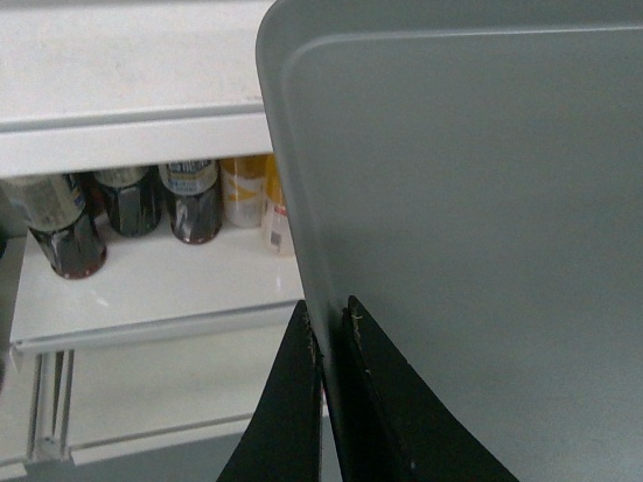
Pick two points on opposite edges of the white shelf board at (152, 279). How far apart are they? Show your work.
Physical span ≈ 12.6 cm
Edge pixels: (147, 235), (159, 337)
Span in pixels = sqrt((159 - 147)^2 + (337 - 235)^2) = 103 px
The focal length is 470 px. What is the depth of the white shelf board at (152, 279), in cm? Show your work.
Distance = focal length * physical span / span in pixels = 470 * 12.6 / 103 = 57.5 cm
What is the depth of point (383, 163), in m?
0.13
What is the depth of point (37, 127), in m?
0.30
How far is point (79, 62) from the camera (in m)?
0.33
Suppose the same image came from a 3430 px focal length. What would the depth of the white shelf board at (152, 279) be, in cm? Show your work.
Distance = focal length * physical span / span in pixels = 3430 * 12.6 / 103 = 419.6 cm
